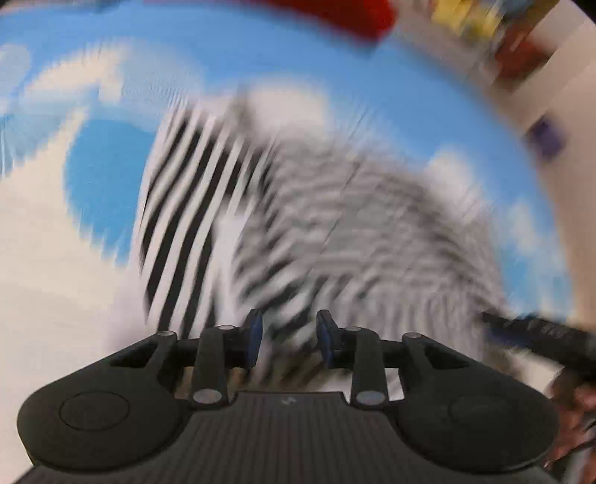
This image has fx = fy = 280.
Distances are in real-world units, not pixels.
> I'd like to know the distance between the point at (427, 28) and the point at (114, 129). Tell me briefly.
122.2 cm
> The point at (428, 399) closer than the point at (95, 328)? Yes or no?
yes
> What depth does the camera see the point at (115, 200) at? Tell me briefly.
The depth is 19.1 cm.
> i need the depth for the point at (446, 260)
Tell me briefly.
It's roughly 29.0 cm from the lens.
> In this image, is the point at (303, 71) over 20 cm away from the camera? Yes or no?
yes
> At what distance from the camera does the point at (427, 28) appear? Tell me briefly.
Around 78.0 cm.
